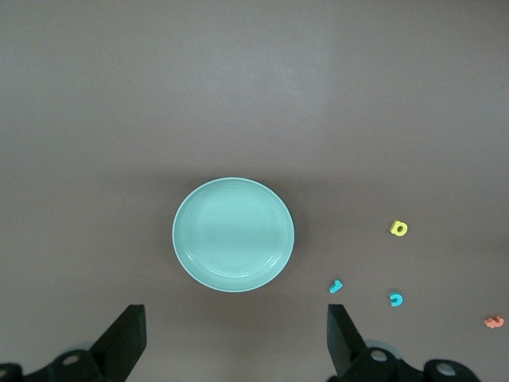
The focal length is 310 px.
Is the round mint-green plate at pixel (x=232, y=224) on the left or right of the gripper as seen in the photo? Answer in a sentence.
In the photo, the round mint-green plate is found to the left of the gripper.
What forward advance puts the fingertips level with the round mint-green plate? Roughly is fine. Answer in a sentence.
Along the tool axis, the round mint-green plate sits beyond the tool tip by 35 cm.
